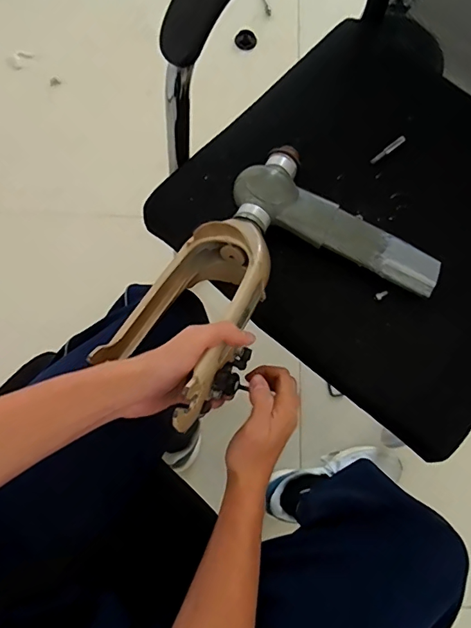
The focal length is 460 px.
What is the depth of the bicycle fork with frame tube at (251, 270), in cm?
48.5
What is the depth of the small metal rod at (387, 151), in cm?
61.0
